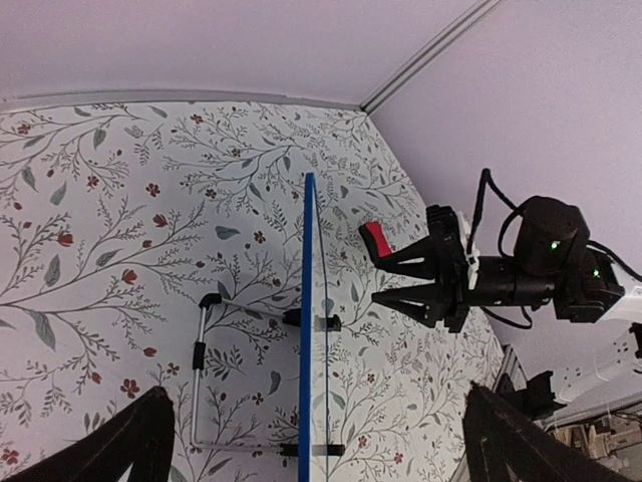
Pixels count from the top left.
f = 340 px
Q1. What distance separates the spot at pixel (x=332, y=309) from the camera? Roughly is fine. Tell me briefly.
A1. Roughly 442mm from the viewpoint.

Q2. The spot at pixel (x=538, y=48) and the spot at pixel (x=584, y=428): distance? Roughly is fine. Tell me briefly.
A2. Best guess: 1366mm.

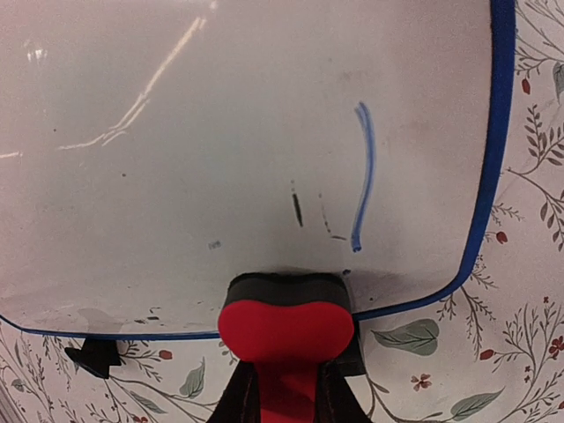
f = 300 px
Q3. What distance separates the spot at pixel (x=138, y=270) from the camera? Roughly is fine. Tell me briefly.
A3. Roughly 90mm from the viewpoint.

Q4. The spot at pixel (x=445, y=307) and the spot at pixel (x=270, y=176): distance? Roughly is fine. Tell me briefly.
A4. Best guess: 115mm.

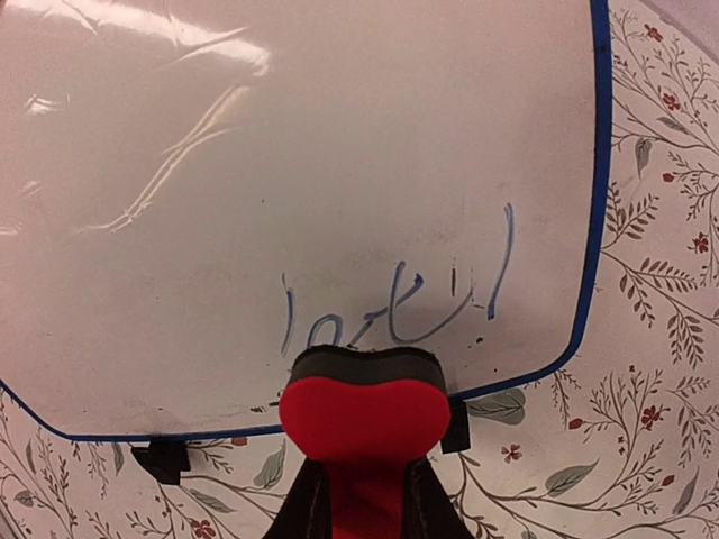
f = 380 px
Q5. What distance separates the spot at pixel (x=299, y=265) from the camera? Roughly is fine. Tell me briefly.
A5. Roughly 128mm from the viewpoint.

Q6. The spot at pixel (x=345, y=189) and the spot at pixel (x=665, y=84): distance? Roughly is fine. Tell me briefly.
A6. Best guess: 270mm.

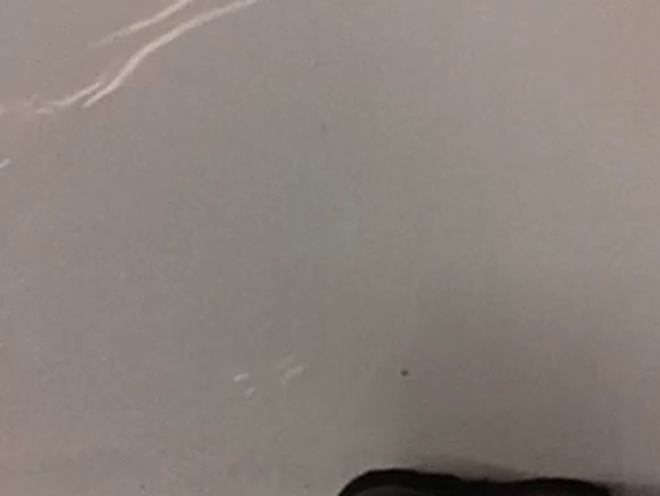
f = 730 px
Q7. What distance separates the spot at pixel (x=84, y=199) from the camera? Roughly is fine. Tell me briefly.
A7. Roughly 71mm from the viewpoint.

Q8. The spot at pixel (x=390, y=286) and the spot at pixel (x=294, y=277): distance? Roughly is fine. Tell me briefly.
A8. Best guess: 10mm.

